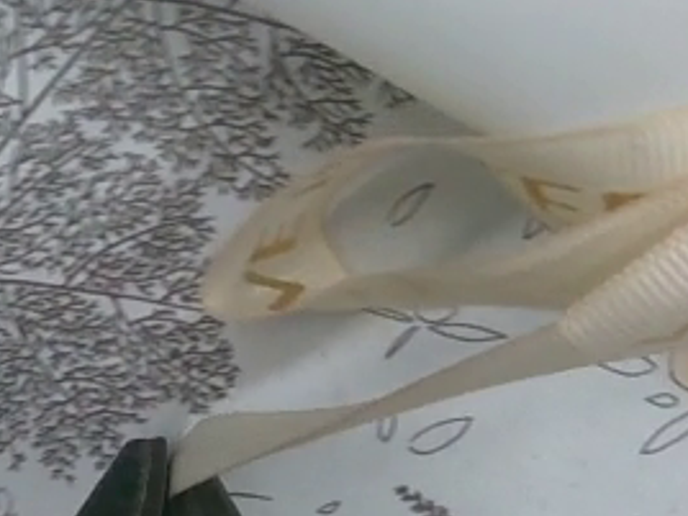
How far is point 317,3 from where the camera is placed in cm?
12.2

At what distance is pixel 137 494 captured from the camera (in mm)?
114

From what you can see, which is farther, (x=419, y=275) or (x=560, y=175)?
(x=419, y=275)

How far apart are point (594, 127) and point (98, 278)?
68 mm

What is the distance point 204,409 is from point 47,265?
0.103ft

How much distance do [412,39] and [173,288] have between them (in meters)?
0.048

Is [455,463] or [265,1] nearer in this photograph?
[265,1]

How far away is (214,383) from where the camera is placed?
0.147 meters

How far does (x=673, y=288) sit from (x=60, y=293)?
3.19 inches

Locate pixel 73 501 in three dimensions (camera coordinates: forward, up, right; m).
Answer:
(0.148, -0.037, -0.041)

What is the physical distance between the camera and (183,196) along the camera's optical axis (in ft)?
0.464

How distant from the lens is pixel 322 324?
14.8cm

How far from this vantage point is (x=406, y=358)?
15.1 centimetres

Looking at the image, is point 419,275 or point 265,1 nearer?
point 265,1

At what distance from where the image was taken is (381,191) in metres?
0.145

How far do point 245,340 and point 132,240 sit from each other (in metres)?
0.022

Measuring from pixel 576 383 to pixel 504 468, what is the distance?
17 mm

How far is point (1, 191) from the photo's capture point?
0.451ft

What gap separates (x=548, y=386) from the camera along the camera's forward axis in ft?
0.504

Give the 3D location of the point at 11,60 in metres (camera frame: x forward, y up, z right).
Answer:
(0.134, 0.027, -0.045)

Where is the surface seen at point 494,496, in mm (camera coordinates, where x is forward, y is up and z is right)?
(157, -37, 23)
